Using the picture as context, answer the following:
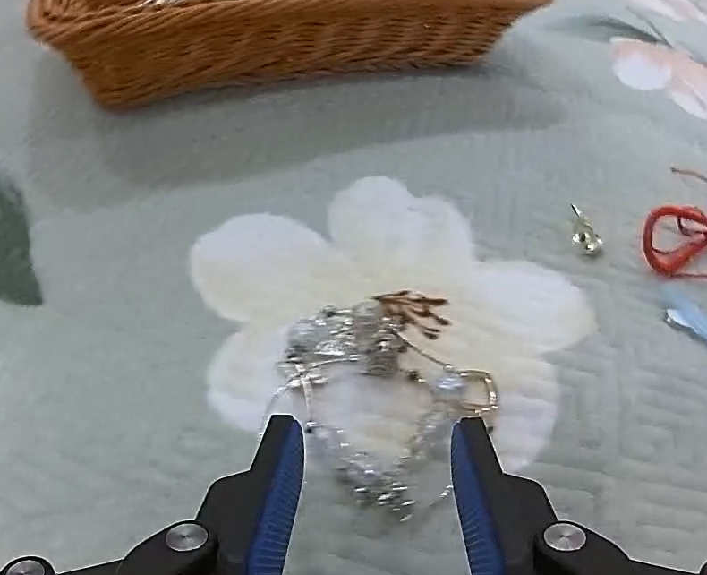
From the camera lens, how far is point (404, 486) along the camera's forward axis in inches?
5.79

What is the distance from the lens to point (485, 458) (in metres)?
0.10

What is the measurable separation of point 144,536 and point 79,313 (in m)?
0.08

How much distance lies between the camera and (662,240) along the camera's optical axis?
230 millimetres

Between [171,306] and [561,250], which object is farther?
[561,250]

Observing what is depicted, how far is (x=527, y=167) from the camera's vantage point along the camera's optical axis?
0.830 feet

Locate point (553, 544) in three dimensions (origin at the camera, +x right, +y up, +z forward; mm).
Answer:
(29, -38, 71)

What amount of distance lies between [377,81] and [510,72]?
0.315ft

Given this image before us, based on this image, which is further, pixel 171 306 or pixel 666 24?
pixel 666 24

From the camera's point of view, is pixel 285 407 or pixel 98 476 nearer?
pixel 98 476

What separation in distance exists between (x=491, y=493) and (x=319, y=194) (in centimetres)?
15.8

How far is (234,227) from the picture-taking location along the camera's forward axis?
20.5cm

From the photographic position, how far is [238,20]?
214 mm

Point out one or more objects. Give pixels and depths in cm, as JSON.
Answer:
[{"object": "wicker basket", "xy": [295, 34], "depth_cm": 24.7}]

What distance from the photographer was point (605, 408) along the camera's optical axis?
0.17 metres

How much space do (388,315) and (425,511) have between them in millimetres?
68

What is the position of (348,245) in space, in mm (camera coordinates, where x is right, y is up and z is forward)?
(-2, 15, 206)

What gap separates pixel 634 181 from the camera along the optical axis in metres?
0.26
